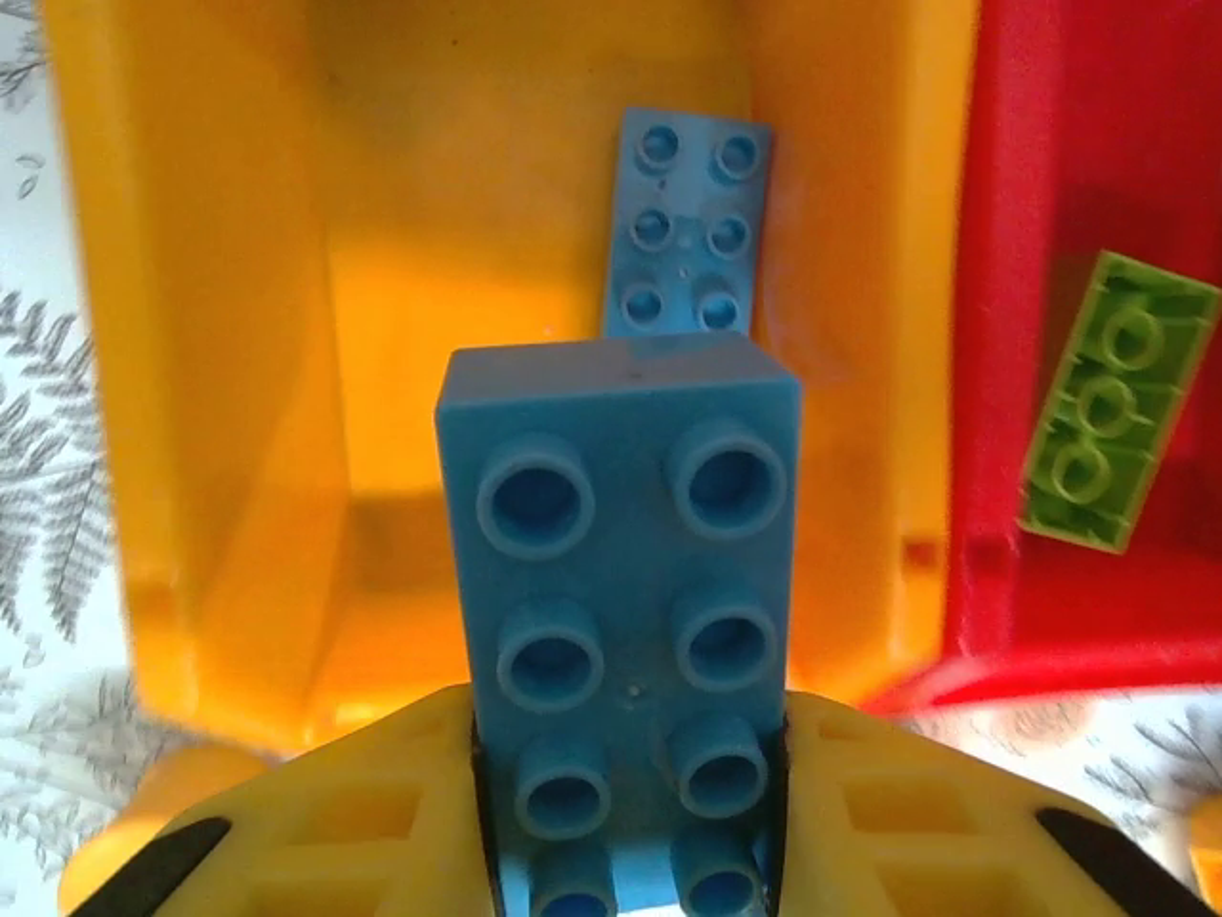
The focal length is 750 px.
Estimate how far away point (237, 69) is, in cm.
12.4
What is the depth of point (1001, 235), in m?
0.10
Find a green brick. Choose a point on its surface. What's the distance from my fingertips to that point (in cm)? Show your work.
Where the fingertips would meet: pixel (631, 732), depth ≈ 9.4 cm
Green brick: pixel (1117, 405), depth ≈ 17.0 cm
Ahead = object depth − fingertip depth = 17.0 − 9.4 = 7.6 cm
Right of the fingertips ≈ 11.4 cm
Down from the fingertips ≈ -4.7 cm
Distance = √(ahead² + right² + down²) = √(7.6² + 11.4² + (-4.7)²) = 14.5 cm
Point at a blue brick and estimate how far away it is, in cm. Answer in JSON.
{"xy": [621, 574], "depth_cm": 6.9}
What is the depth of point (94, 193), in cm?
9.3
